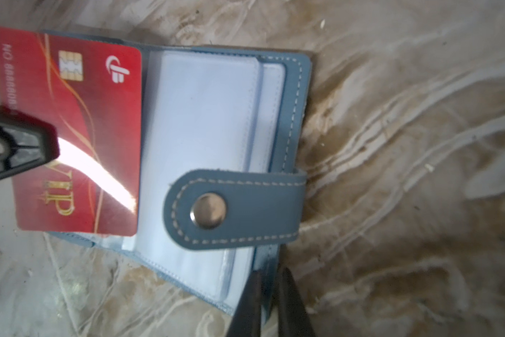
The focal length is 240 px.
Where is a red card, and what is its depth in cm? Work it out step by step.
Pixel: (71, 125)
Edges: (65, 231), (67, 37)
Span in pixels = sqrt((67 - 65)^2 + (231 - 37)^2) = 194 px
True span ≈ 8.6 cm
Distance from the camera = focal length * true span / span in pixels = 240 * 8.6 / 194 = 10.6 cm
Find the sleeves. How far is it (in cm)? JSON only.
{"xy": [199, 125], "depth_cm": 10.5}
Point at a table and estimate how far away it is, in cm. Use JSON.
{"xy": [452, 118], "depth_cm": 7.8}
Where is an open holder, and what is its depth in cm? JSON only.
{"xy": [294, 109], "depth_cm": 9.2}
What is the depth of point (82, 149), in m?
0.113
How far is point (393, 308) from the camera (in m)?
0.082
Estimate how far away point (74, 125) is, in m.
0.111
